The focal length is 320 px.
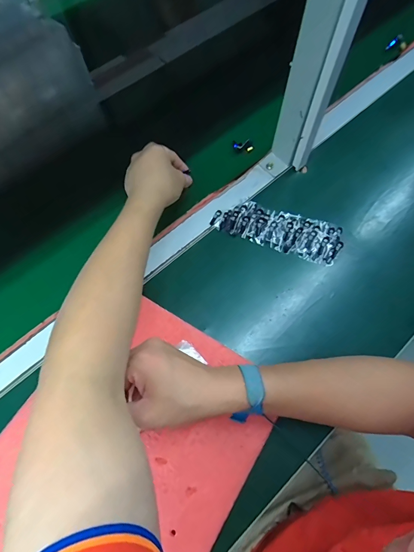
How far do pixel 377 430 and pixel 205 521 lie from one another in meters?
0.21

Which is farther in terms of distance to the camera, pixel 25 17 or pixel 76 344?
pixel 25 17

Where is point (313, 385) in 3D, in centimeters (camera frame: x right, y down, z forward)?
(11.3, 11.6, 33.5)

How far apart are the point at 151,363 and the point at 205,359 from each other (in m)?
0.11

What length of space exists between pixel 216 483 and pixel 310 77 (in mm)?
494

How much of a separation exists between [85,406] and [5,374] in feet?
0.86

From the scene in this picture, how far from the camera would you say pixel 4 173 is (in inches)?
19.60

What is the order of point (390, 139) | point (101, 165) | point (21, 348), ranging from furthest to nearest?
point (101, 165)
point (390, 139)
point (21, 348)

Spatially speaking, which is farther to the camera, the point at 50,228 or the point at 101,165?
the point at 50,228

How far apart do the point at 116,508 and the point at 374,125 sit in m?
0.78

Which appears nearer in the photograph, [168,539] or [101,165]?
[168,539]

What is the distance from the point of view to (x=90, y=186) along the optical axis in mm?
831

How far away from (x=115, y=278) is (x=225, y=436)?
22.1 cm

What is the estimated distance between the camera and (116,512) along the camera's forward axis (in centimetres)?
17.8

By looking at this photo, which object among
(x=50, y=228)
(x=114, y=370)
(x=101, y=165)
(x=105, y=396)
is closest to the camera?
(x=105, y=396)

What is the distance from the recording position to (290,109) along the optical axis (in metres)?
0.44

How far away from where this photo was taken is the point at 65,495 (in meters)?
0.18

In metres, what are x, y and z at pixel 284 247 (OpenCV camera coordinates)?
(0.114, -0.043, 0.466)

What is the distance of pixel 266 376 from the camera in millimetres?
341

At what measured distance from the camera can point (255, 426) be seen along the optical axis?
368 mm

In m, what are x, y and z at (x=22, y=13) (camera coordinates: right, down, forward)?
(-0.262, -0.372, 0.451)

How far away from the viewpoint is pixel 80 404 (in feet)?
0.71

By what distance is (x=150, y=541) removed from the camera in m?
0.18
